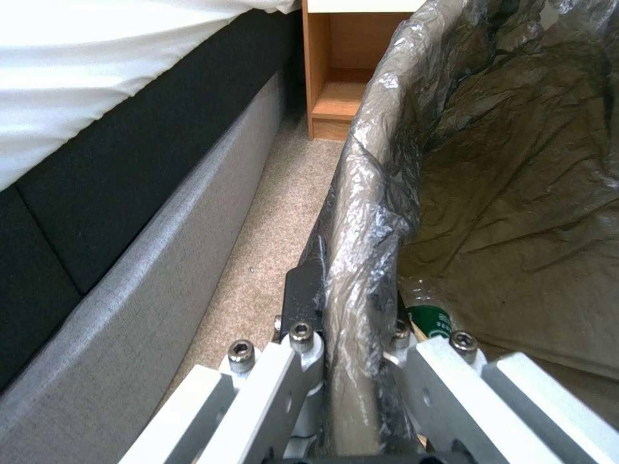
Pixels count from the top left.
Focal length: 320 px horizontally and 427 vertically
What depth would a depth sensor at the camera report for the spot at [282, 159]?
884 mm
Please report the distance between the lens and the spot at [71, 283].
356 mm
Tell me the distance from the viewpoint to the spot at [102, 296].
383 mm
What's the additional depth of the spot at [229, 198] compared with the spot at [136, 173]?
225 mm
